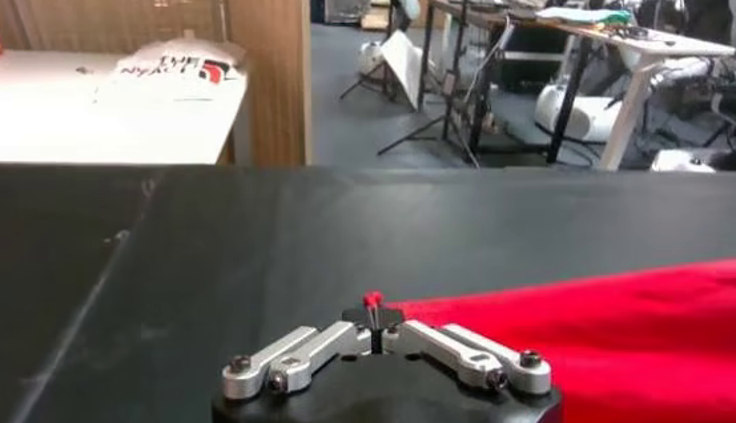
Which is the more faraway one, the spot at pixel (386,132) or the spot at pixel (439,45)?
Of the spot at pixel (386,132) and the spot at pixel (439,45), the more remote from the camera is the spot at pixel (439,45).
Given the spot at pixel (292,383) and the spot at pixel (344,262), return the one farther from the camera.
Of the spot at pixel (292,383) and the spot at pixel (344,262), the one with the larger depth is the spot at pixel (344,262).
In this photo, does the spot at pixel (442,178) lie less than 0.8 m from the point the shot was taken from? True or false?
true
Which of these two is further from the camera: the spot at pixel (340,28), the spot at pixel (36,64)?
Seen from the camera, of the spot at pixel (340,28) and the spot at pixel (36,64) the further one is the spot at pixel (340,28).
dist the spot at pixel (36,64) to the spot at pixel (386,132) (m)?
The Euclidean distance from the spot at pixel (36,64) to the spot at pixel (386,132) measures 2.052 m.
